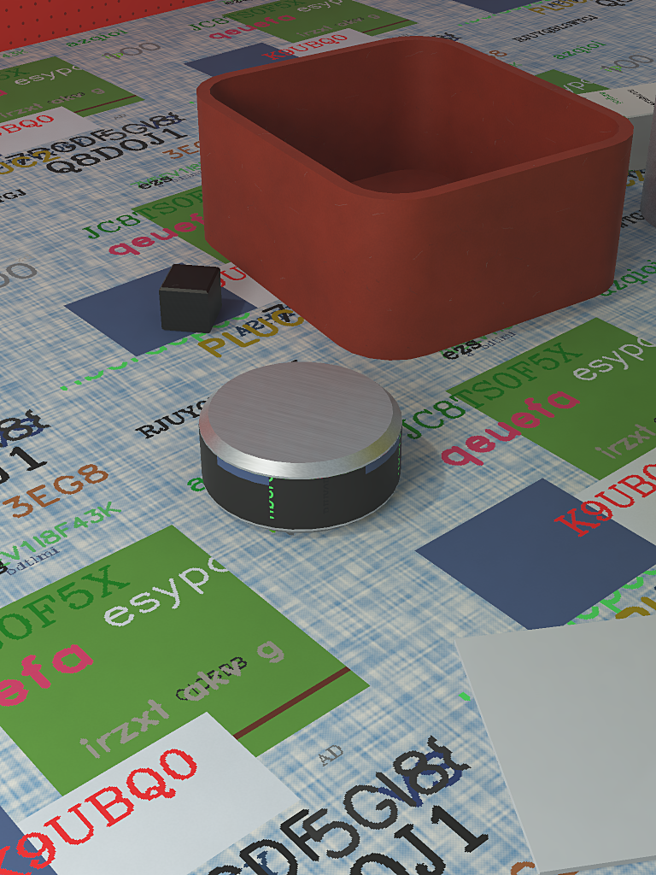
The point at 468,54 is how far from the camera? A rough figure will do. About 786 millimeters.
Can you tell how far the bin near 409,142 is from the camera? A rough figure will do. Roughly 840 millimeters from the viewpoint.
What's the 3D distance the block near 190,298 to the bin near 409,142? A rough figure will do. ~232 millimeters
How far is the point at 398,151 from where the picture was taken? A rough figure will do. It's about 842 millimeters away.
